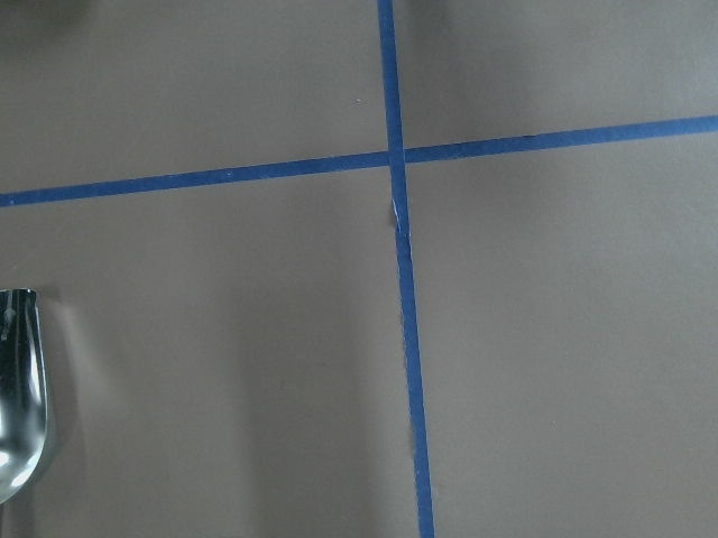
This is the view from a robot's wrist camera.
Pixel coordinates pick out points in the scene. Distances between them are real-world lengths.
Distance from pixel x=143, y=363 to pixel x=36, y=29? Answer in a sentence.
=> Pixel x=143, y=363 lies at a distance from pixel x=36, y=29 of about 25.9 cm.
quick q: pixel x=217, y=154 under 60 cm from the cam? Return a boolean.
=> True
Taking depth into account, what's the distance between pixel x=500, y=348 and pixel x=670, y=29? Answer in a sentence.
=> The distance separating pixel x=500, y=348 and pixel x=670, y=29 is roughly 23.2 cm.
